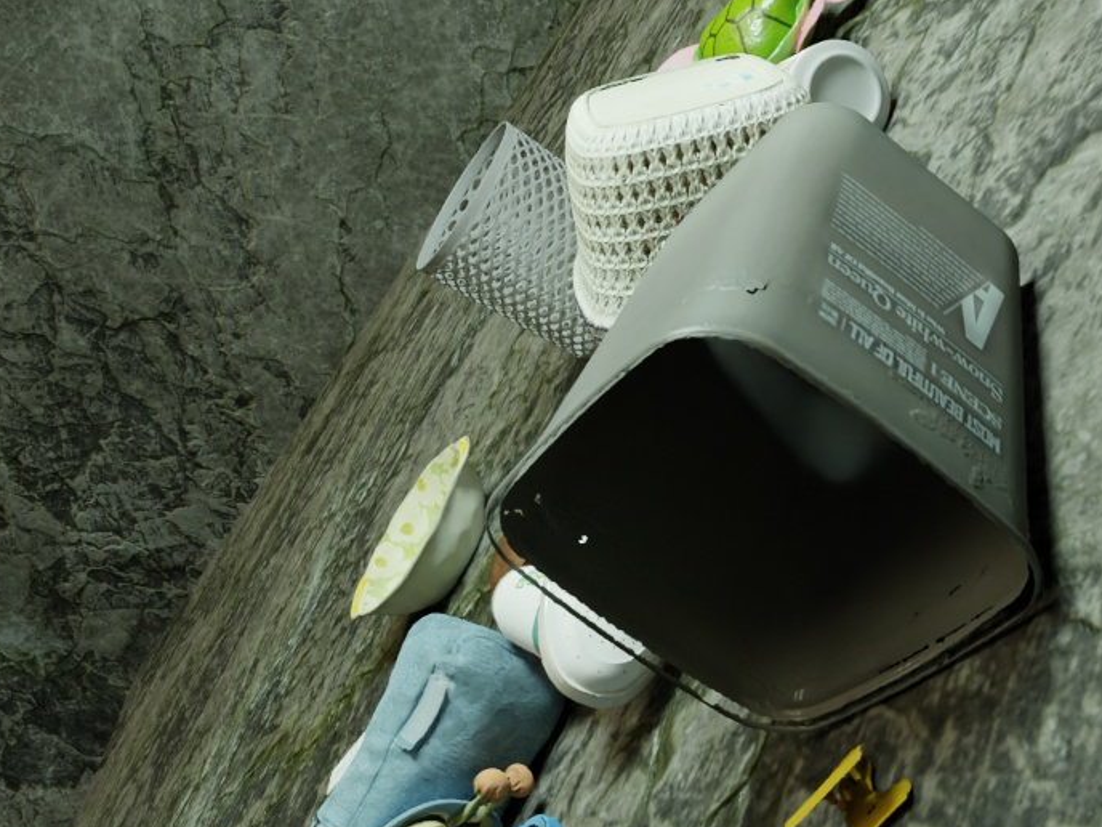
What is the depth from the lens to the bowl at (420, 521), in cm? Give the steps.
Edge pixels: (466, 436), (365, 616)
Actual size parallel to the image plane ≈ 20.2 cm
Size in pixels = sqrt((466 - 365)^2 + (616 - 436)^2) = 206 px
Focal length ≈ 1470 px
Depth = focal length * actual size / size in pixels = 1470 * 20.2 / 206 = 144.1 cm
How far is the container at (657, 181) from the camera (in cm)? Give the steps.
Edge pixels: (784, 70), (579, 310)
Actual size parallel to the image plane ≈ 20.1 cm
Size in pixels = sqrt((784 - 579)^2 + (310 - 70)^2) = 316 px
Depth = focal length * actual size / size in pixels = 1470 * 20.1 / 316 = 93.5 cm
